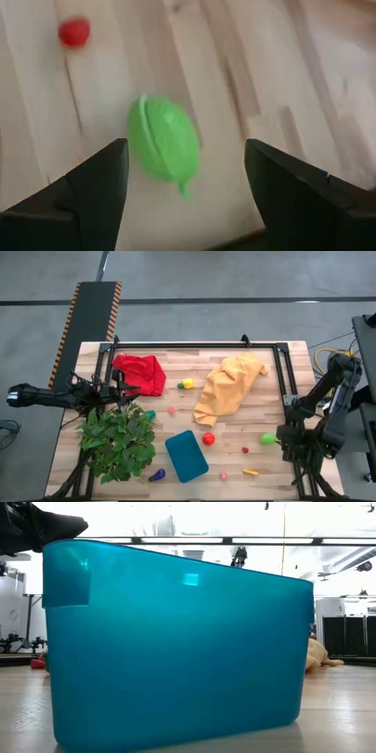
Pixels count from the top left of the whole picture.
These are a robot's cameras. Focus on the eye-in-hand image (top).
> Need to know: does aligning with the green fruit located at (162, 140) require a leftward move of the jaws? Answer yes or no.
yes
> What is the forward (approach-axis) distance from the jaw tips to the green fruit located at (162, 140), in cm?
Roughly 8.4 centimetres ahead of the tips.
